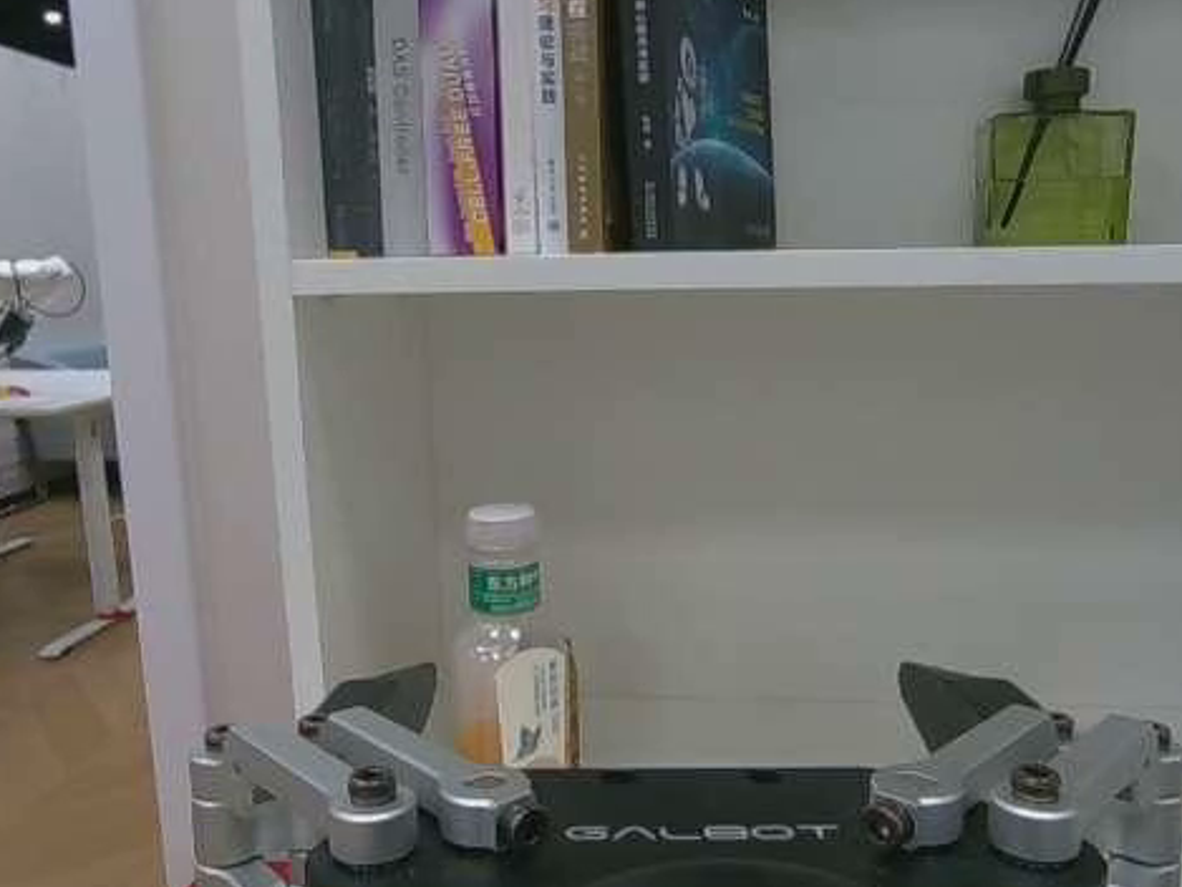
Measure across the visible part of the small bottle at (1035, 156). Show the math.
True span ≈ 9.5 cm
Opposite edges: (981, 156), (1132, 156)
Span in pixels = 1132 − 981 = 151 px
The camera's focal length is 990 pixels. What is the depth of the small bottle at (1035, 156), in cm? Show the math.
Distance = focal length × true span ÷ span in pixels = 990 × 9.5 ÷ 151 = 62.3 cm
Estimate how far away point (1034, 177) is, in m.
0.653
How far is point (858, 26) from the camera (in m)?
0.677
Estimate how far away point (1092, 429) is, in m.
0.719
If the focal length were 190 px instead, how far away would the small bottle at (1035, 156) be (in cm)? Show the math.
Distance = focal length × true span ÷ span in pixels = 190 × 9.5 ÷ 151 = 12.0 cm
